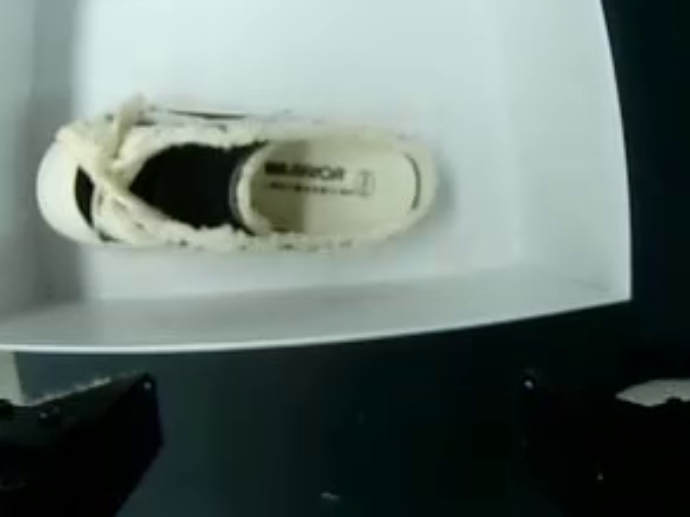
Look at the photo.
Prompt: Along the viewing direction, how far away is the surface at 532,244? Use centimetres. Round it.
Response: about 33 centimetres

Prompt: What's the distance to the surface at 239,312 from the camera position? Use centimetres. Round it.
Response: about 28 centimetres

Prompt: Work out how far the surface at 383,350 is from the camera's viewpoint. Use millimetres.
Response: about 352 millimetres

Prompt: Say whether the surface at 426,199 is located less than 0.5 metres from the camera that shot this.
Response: yep

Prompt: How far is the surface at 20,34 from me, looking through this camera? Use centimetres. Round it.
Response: about 30 centimetres

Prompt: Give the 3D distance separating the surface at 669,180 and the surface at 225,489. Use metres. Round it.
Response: about 0.44 metres

